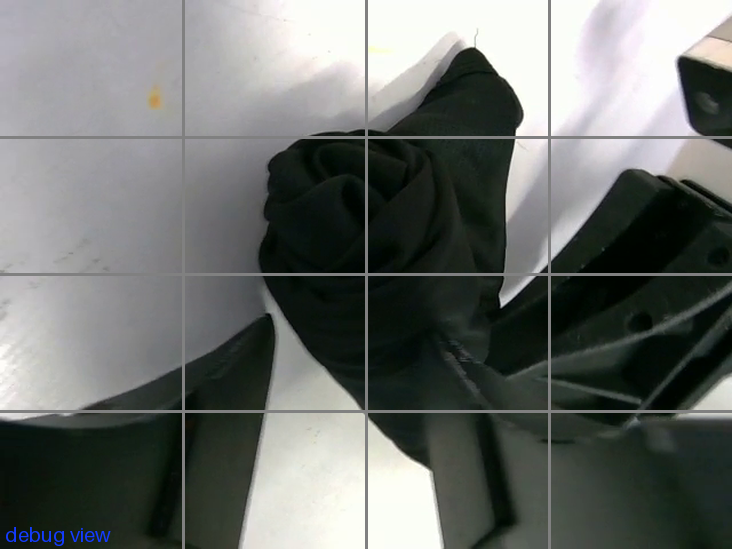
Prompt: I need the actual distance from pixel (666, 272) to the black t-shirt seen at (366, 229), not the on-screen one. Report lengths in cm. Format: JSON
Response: {"value_cm": 12.0}

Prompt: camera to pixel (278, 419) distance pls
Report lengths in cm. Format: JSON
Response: {"value_cm": 17.8}

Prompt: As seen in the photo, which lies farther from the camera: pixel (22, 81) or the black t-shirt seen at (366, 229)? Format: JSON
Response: {"value": "black t-shirt seen at (366, 229)"}

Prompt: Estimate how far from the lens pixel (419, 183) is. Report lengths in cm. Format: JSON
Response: {"value_cm": 12.4}

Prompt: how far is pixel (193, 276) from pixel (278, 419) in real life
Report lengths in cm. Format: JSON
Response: {"value_cm": 7.6}

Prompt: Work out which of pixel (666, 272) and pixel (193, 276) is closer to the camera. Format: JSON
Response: {"value": "pixel (193, 276)"}

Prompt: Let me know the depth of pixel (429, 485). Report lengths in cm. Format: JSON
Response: {"value_cm": 30.0}

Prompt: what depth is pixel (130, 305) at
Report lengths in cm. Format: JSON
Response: {"value_cm": 12.1}

